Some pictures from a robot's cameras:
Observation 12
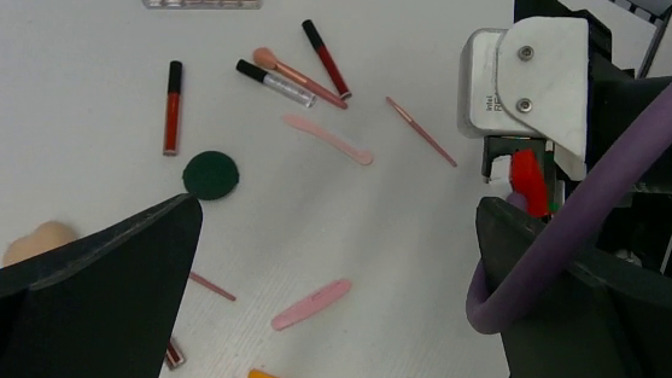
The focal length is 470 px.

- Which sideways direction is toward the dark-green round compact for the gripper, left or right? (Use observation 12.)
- Left
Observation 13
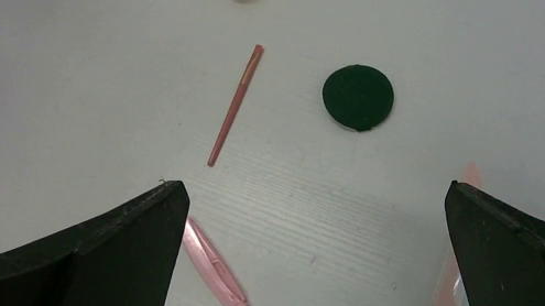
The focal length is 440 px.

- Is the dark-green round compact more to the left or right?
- Right
